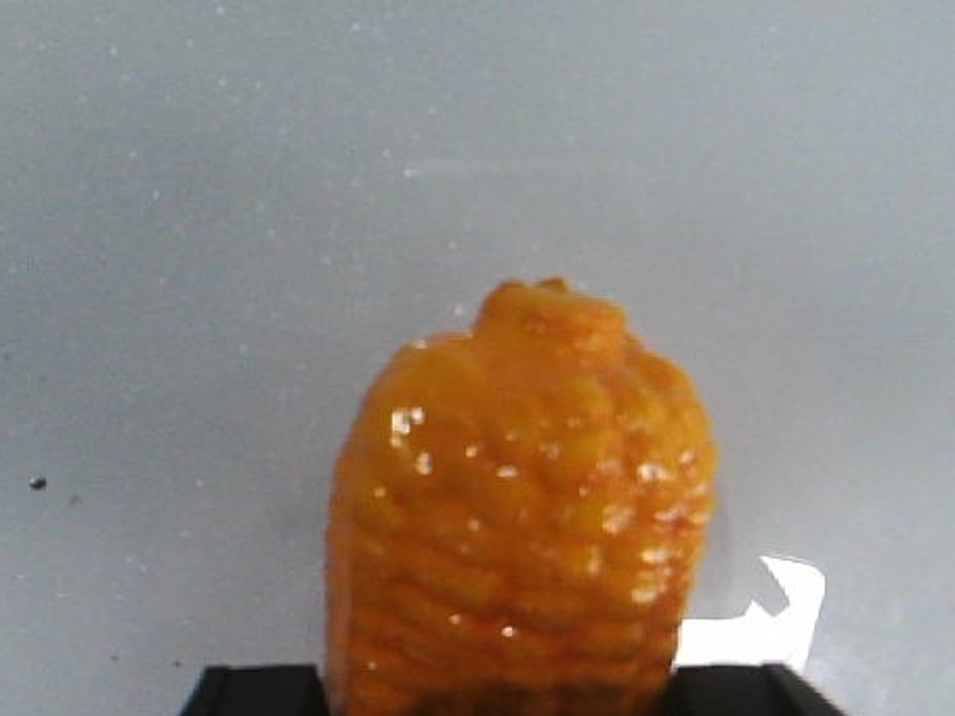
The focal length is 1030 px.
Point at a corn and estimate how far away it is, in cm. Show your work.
Pixel: (523, 502)
Edge pixels: (328, 637), (674, 637)
Size in pixels = 674 - 328 = 346 px
Physical size: about 3.8 cm
Depth = focal length * physical size / size in pixels = 1030 * 3.8 / 346 = 11.3 cm
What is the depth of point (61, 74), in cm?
14.1
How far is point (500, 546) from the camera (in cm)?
10.4
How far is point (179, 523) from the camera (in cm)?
15.5
